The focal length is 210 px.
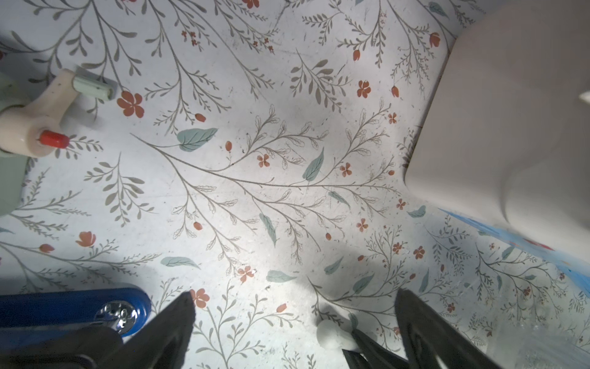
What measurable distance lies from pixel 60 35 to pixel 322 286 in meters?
0.292

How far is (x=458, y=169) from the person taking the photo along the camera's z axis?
17.7 cm

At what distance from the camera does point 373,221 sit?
236mm

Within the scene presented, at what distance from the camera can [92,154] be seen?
15.7 cm

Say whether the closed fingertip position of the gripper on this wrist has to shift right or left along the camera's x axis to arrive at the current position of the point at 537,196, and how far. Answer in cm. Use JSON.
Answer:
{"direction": "right", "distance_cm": 14.6}

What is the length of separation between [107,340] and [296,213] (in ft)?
0.526

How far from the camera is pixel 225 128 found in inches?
7.15

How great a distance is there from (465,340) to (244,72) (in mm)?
205

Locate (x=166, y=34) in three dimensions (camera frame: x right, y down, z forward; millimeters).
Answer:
(-101, -110, 162)

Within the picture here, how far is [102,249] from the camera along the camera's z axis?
16.6 centimetres

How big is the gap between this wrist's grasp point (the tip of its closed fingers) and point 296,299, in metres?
0.140

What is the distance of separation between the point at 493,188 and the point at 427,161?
2.66 inches

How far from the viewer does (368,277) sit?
24.3 cm

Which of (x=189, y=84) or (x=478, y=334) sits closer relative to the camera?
(x=189, y=84)

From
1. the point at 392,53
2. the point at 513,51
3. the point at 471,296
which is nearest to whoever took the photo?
the point at 513,51

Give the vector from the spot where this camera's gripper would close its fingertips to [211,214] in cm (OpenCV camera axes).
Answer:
(-7.4, -2.6, 9.2)

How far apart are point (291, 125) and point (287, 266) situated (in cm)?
13.2

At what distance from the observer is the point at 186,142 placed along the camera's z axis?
0.174 metres

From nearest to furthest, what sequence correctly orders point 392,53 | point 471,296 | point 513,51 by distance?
1. point 513,51
2. point 392,53
3. point 471,296

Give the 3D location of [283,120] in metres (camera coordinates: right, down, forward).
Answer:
(-0.011, -0.056, 0.195)

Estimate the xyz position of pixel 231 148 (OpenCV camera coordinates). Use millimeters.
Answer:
(-57, -30, 185)

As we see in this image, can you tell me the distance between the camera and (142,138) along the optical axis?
165 millimetres

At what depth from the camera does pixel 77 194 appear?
0.157m

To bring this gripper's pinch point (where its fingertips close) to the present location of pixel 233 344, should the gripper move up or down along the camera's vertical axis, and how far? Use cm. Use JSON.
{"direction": "down", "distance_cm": 9.8}

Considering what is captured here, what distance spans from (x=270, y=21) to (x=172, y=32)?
0.080 m

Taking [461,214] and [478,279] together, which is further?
[478,279]

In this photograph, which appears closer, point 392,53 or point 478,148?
point 478,148
